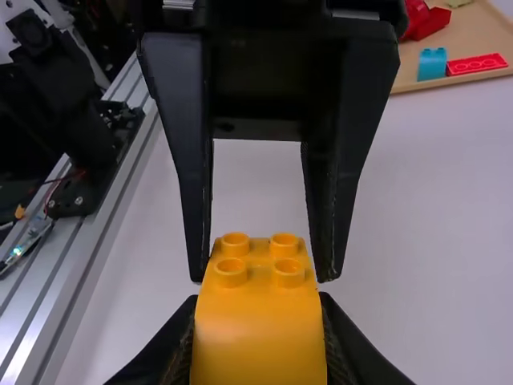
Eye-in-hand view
### Which way should the end effector shift to line up with the block at pixel 434,59, left or right?
right

### What's the along-axis gap between the gripper tips and the block at pixel 434,59? Give it in metres. Just the number.
0.373

### If I want the jaws centered on the block at pixel 434,59 vertically in the wrist view, how far up or down do I go? Give it in metres.
0.056 up

